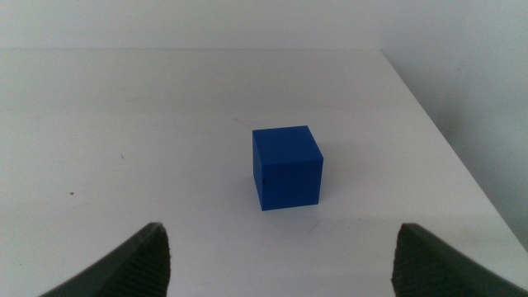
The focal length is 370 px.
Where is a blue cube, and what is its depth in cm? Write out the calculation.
Pixel: (286, 153)
Endpoints: (285, 128), (291, 206)
Size in the image = sqrt((291 - 285)^2 + (206 - 128)^2) = 78 px
Actual size: about 6.7 cm
Depth = focal length * actual size / size in the image = 370 * 6.7 / 78 = 31.8 cm
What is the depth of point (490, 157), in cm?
52.9
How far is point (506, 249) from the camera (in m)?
0.276
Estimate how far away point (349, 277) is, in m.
0.258
